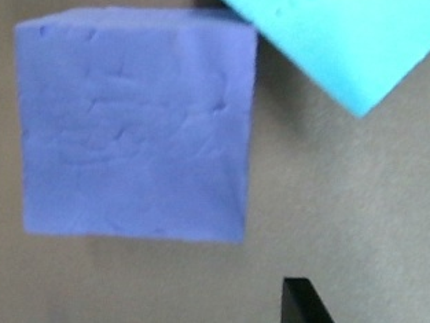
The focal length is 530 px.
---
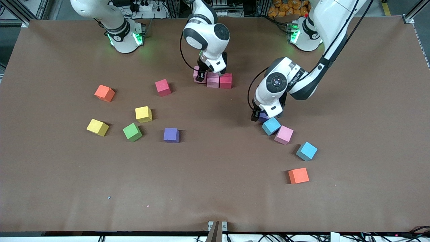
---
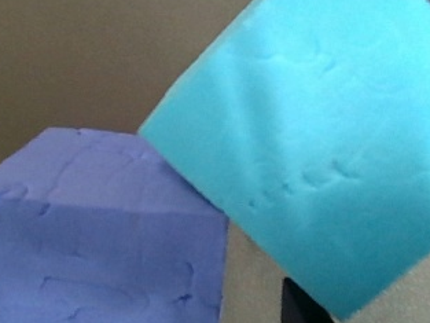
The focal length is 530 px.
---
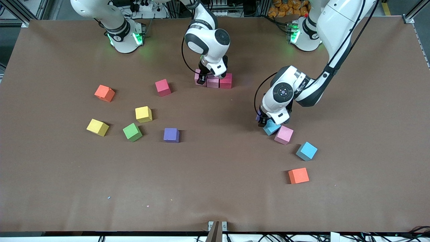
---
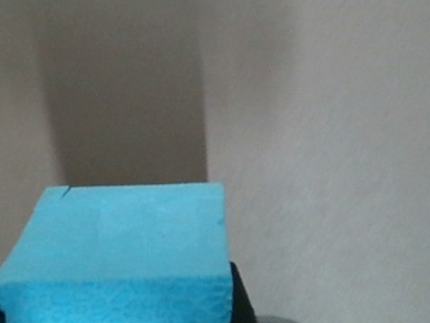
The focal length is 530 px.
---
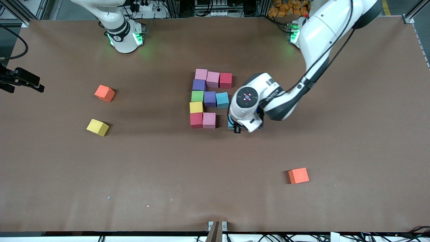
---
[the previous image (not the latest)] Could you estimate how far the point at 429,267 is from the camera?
Around 23.7cm.

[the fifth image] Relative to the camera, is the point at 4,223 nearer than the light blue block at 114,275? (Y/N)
N.

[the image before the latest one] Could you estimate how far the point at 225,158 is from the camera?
I'd estimate 22.7cm.

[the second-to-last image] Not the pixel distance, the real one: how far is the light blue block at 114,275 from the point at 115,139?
Estimated: 10.9cm.

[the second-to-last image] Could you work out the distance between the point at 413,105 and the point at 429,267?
Around 6.9cm, point to point.

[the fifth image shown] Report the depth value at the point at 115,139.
Approximately 22.6cm.

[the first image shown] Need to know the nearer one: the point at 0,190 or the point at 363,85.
The point at 363,85 is nearer the lens.

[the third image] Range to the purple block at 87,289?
It's roughly 12.4cm from the lens.

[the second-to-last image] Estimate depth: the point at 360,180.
It's 22.8cm away.

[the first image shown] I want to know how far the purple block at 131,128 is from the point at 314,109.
Straight line: 8.1cm.

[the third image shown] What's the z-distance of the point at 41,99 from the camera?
Approximately 17.2cm.

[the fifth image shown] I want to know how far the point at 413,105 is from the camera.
It's 21.8cm away.

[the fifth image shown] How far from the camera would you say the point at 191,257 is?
Close to 13.3cm.

